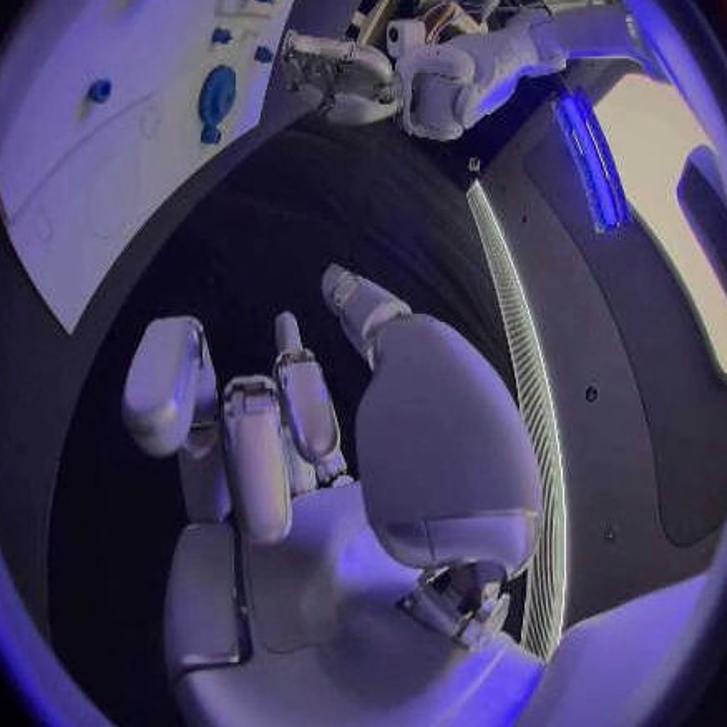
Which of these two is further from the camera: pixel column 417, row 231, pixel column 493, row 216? Pixel column 493, row 216 is further.
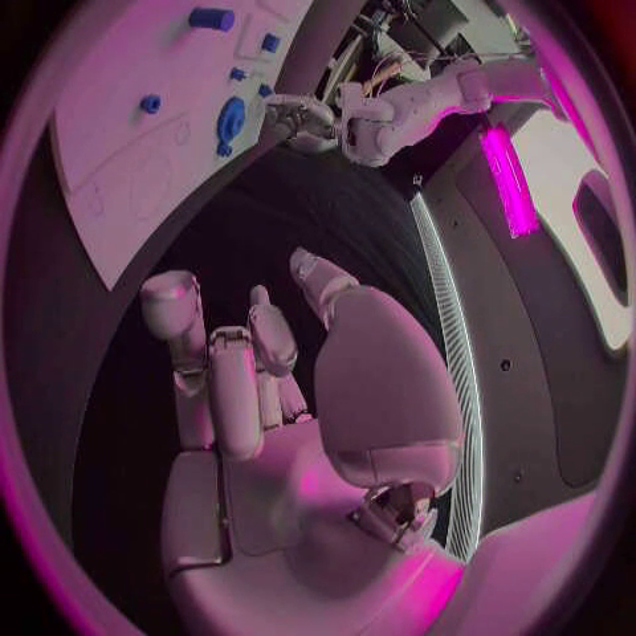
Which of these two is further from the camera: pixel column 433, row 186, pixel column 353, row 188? Pixel column 433, row 186 is further.
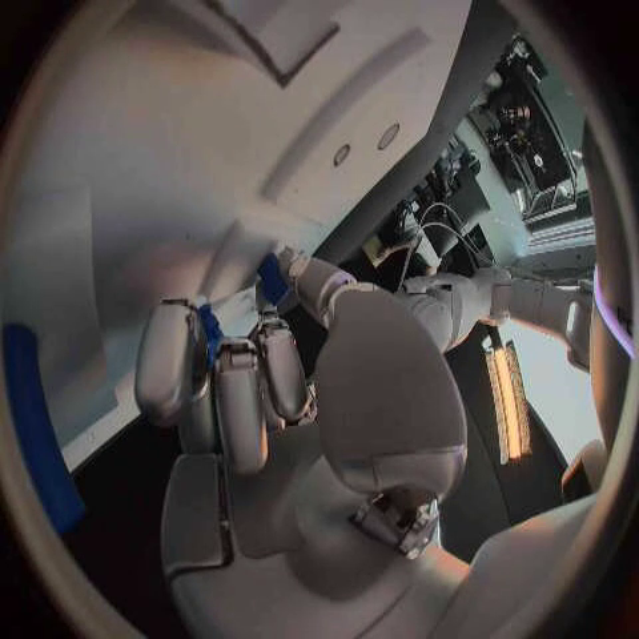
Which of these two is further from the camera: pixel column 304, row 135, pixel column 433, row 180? Pixel column 433, row 180 is further.
